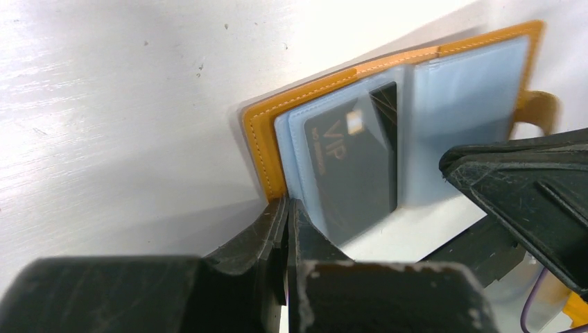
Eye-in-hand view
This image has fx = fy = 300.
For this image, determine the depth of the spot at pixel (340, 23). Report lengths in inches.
About 5.2 inches from the camera.

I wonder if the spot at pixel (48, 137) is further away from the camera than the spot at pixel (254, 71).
nope

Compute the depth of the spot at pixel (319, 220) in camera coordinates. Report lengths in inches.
About 6.3 inches.

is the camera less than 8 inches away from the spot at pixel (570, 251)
yep

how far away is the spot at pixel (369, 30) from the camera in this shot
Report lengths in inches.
Maybe 5.5 inches.

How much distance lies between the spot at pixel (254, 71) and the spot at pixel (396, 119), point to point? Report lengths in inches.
About 3.2 inches apart.

